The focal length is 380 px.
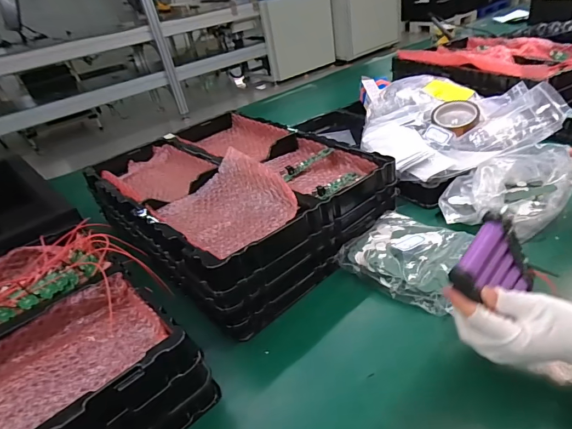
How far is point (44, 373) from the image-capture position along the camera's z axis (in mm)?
432

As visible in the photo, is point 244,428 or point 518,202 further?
point 518,202

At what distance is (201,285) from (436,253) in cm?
32.8

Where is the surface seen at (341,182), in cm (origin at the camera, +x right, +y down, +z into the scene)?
(9.3, -5.2, 63.1)

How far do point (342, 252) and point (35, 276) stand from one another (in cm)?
43.8

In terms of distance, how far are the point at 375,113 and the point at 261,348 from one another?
0.652 meters

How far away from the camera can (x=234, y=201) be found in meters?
0.615

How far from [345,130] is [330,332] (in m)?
0.706

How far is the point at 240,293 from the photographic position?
48.1 cm

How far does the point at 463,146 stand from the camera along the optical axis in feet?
2.380

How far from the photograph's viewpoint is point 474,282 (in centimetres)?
34.2

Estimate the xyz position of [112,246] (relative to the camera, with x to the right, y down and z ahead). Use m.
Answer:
(-0.239, 0.046, 0.557)

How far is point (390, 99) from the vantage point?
91.8 centimetres

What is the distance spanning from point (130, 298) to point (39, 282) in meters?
0.147

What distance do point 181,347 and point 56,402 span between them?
13.6cm

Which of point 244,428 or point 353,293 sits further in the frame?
point 353,293

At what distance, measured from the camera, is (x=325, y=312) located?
53.1 cm

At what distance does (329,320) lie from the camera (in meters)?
0.520

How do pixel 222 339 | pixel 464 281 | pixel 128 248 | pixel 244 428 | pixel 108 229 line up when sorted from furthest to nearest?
pixel 108 229, pixel 128 248, pixel 222 339, pixel 244 428, pixel 464 281

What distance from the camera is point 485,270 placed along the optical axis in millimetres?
350

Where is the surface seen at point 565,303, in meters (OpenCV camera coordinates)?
(0.260, 0.083, 0.328)

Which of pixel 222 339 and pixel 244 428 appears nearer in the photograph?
pixel 244 428

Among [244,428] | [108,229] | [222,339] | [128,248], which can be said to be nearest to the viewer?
[244,428]
